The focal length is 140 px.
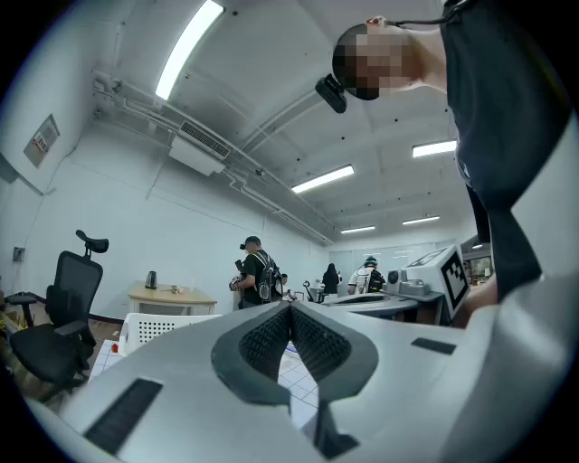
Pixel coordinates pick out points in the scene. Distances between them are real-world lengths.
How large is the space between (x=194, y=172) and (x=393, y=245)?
6549 mm

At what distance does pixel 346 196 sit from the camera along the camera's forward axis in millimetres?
4194

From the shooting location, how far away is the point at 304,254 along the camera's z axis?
501.2 centimetres

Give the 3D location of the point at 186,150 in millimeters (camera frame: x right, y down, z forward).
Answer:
(-1663, -1378, 1738)

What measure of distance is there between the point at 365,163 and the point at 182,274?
443.5 cm

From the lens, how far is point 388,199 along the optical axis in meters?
3.985

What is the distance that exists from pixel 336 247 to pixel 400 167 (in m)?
4.109

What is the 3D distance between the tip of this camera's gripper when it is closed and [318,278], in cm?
599.3

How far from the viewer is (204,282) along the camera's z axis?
7.467 ft

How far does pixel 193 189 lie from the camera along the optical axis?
7.514 feet

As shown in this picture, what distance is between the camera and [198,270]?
2.219 m

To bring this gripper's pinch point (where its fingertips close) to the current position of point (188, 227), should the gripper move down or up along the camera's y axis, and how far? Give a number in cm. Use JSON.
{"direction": "up", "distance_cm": 17.8}

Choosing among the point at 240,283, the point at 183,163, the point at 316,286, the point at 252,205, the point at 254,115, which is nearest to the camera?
the point at 240,283

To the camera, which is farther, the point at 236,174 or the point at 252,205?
the point at 252,205

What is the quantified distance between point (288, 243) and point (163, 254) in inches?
129.27

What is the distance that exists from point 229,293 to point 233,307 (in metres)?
0.331

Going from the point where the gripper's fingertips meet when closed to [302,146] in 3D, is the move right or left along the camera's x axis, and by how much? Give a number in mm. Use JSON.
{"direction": "right", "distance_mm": 292}

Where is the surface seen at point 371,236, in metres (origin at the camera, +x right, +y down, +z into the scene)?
(3.461, 0.093, 5.196)

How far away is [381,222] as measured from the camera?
504.6 cm

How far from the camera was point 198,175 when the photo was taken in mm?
2380

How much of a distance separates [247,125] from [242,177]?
98.8 cm

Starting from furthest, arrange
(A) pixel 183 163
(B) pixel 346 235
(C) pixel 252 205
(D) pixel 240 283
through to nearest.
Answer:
(B) pixel 346 235 → (C) pixel 252 205 → (A) pixel 183 163 → (D) pixel 240 283

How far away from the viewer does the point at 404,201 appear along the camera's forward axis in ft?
12.629

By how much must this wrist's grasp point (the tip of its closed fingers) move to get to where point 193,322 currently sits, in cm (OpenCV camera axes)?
(-35.6, 27.1, 28.1)

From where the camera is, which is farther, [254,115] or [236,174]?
[236,174]

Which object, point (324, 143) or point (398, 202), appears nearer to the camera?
point (324, 143)

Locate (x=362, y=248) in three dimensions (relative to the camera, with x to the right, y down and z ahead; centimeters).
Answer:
(309.0, 58.5, 529.3)
